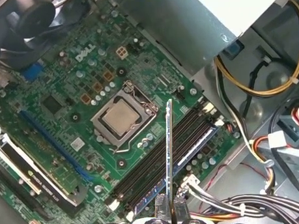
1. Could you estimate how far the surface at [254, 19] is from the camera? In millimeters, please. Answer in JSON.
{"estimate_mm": 165}
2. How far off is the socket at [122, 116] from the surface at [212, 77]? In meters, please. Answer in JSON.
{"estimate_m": 0.122}
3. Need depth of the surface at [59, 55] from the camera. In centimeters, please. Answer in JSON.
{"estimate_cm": 30.2}
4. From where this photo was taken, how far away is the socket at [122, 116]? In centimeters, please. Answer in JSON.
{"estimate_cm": 29.7}
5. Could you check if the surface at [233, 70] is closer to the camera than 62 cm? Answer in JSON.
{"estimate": true}
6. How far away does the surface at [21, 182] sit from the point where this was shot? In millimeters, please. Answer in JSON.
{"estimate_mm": 283}
